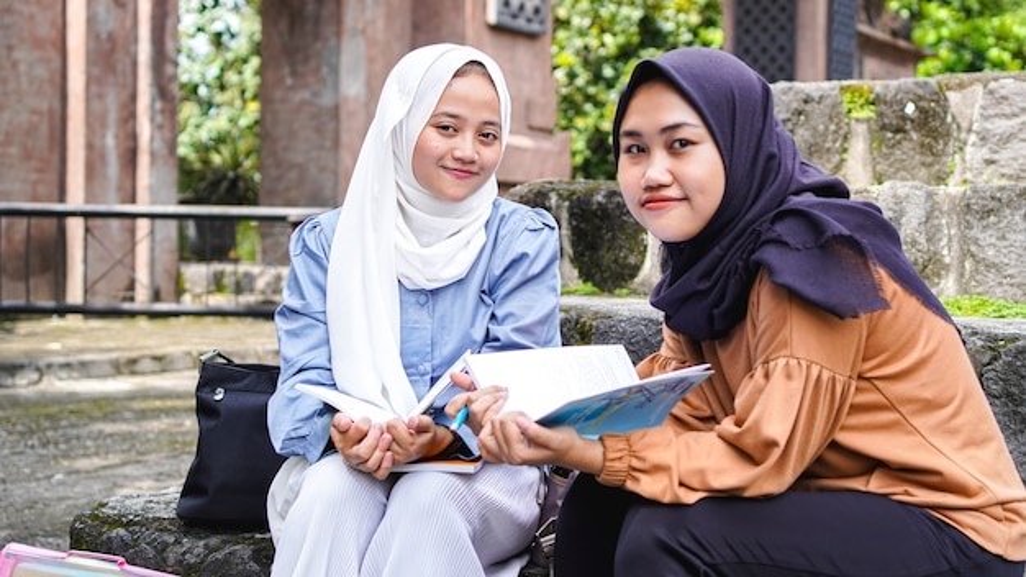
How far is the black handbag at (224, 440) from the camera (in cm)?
282.0
